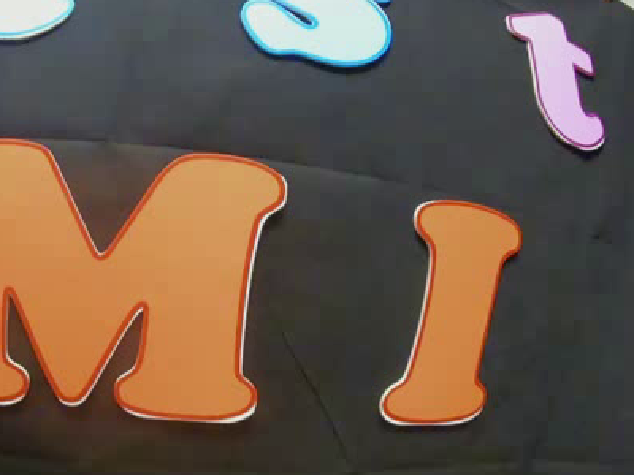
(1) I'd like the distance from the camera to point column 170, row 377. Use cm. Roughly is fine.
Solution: 48 centimetres
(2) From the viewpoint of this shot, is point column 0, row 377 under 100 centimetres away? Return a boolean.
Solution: true
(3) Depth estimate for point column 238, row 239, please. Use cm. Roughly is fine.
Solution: 50 centimetres
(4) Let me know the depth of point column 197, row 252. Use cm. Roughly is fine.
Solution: 49 centimetres
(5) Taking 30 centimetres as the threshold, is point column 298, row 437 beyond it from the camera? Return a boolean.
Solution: true
